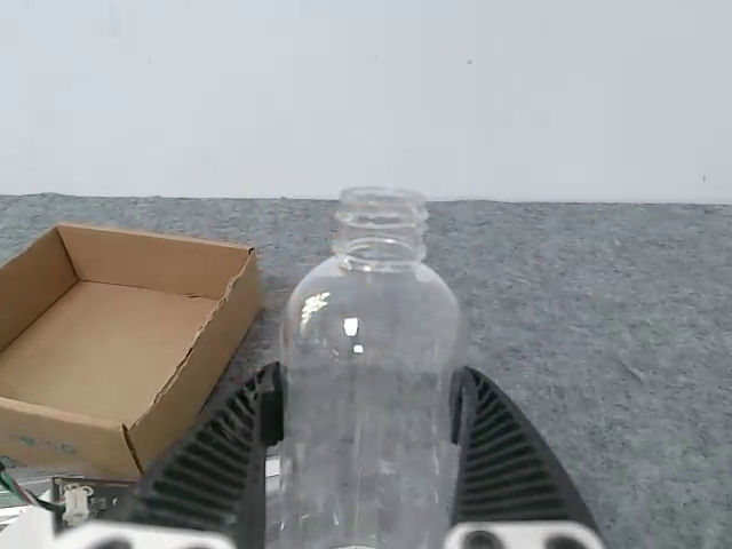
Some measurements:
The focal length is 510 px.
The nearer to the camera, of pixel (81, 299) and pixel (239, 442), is pixel (239, 442).
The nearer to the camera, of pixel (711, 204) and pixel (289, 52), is pixel (289, 52).
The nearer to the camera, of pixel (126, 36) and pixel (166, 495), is pixel (166, 495).
